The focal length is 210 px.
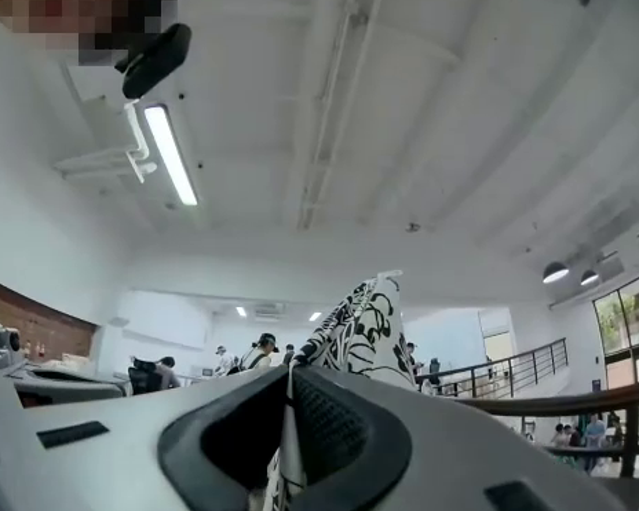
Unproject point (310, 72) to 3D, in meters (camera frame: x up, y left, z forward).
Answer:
(1.610, 0.030, 1.494)

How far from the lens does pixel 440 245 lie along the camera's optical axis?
407.3 centimetres

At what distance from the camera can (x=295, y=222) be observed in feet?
11.17

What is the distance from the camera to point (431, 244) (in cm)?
403.7

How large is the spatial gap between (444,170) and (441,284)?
2116mm

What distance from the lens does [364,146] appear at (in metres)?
2.45

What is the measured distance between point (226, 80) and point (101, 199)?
94.81 inches

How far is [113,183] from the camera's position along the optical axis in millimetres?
1939

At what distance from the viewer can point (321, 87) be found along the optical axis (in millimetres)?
1632

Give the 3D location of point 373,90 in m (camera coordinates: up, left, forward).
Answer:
(1.710, -0.608, 1.841)

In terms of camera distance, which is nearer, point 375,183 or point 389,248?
point 375,183

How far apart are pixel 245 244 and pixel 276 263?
1.988ft

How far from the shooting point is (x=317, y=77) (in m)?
1.55

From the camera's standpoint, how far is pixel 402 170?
2.80 m

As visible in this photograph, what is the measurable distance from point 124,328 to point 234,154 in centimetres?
334.0

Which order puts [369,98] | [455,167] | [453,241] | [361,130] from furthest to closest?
[453,241] → [455,167] → [361,130] → [369,98]

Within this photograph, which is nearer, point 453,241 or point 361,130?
point 361,130

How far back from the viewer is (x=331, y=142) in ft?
7.30

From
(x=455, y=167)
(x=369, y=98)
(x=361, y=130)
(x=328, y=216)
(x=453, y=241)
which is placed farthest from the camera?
(x=453, y=241)

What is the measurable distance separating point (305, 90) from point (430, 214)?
119.02 inches

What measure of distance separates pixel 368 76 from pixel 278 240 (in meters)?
2.57

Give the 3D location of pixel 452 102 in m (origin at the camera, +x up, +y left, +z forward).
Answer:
(1.740, -1.570, 1.914)
